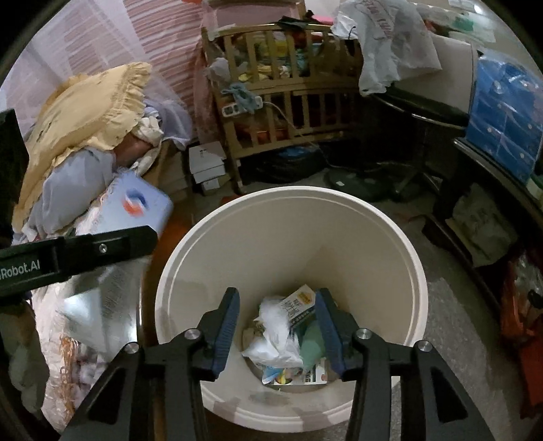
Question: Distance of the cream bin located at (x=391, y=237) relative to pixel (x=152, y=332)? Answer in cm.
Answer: 27.1 cm

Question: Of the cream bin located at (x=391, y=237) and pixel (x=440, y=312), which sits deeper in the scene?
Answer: Pixel (x=440, y=312)

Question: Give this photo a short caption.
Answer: Gripper above a round bin in a cluttered room

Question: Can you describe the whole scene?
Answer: A black gripper reaches over a round, pale container with a few packets and some crumpled white plastic at the bottom. Around it is a cluttered room with piled fabric on the left, a wooden slatted frame at the back and plastic bags on the right. The floor is dark.

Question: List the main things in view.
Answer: There is a black gripper, a round pale container holding packets and crumpled plastic, a wooden slatted frame, piles of fabric, plastic bags and a dark floor.

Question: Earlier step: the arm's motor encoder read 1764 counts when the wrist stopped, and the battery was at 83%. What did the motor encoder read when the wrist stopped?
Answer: The motor encoder read 1764 counts.

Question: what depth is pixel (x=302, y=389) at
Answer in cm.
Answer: 26.6 cm

